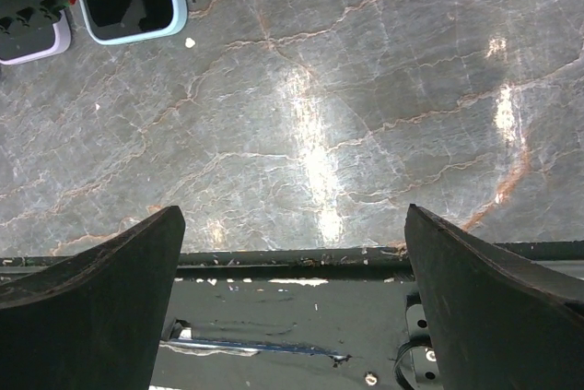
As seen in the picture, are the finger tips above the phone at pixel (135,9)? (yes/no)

No

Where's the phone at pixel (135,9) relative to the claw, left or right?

left

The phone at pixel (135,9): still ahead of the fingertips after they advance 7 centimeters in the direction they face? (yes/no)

Yes

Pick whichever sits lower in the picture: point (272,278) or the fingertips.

Point (272,278)

